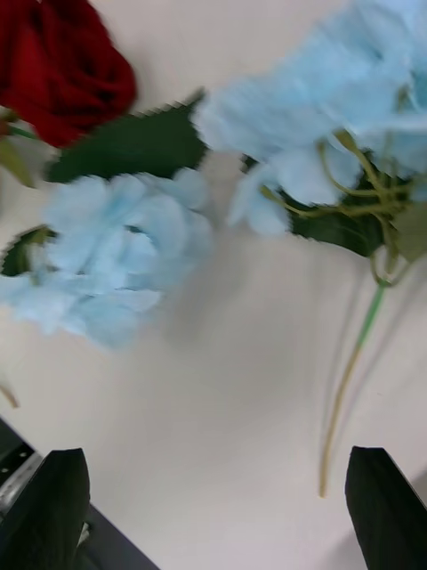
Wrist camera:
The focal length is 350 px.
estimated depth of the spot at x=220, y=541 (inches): 11.8
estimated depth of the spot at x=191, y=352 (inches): 10.3
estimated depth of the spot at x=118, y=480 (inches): 13.4
